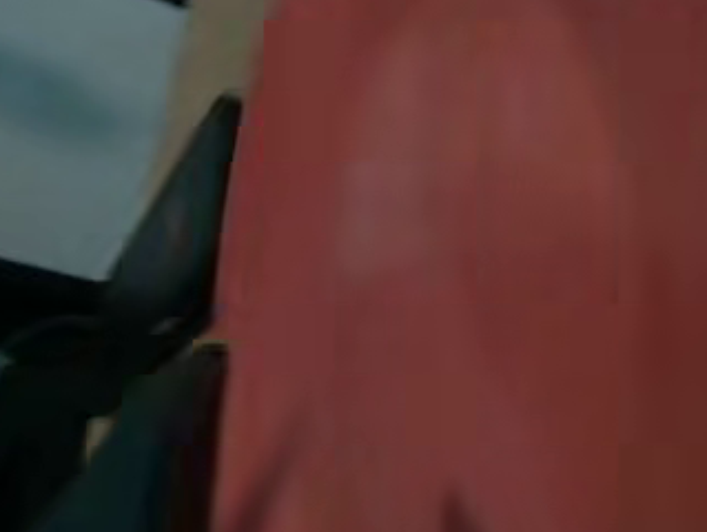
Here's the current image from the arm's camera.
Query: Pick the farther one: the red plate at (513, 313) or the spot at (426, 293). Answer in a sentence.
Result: The spot at (426, 293) is deeper.
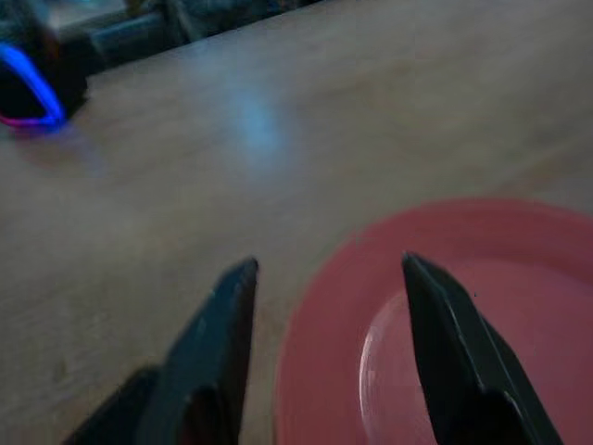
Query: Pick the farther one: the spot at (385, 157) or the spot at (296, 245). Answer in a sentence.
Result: The spot at (385, 157) is deeper.
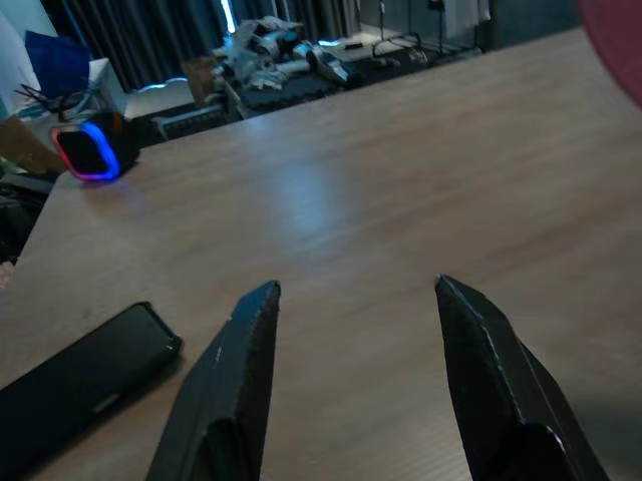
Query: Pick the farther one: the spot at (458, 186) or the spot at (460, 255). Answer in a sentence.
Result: The spot at (458, 186) is deeper.
